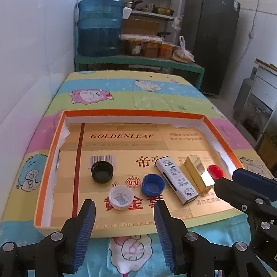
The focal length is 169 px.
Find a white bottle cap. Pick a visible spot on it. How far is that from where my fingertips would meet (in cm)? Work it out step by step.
Where the fingertips would meet: at (125, 204), depth: about 13.1 cm
White bottle cap: at (121, 197), depth: about 20.5 cm
Forward = object depth - fingertip depth = 20.5 - 13.1 = 7.4 cm
Right of the fingertips: about -0.5 cm
Down from the fingertips: about 1.1 cm
Total distance = sqrt(forward^2 + right^2 + down^2) = sqrt(7.4^2 + (-0.5)^2 + 1.1^2) = 7.5 cm
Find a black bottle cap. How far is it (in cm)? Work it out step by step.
Pixel: (102, 172)
Edges: (91, 172), (113, 172)
Span in the image = 113 - 91 = 22 px
Physical span: about 3.0 cm
Distance from the camera = focal length * physical span / span in the image = 169 * 3.0 / 22 = 23.0 cm
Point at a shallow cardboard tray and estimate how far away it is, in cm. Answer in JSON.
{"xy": [48, 170], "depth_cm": 20.7}
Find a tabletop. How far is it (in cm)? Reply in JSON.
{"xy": [129, 93], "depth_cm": 46.1}
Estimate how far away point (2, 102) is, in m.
0.188
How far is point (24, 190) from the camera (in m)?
0.205
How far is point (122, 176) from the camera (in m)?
0.238
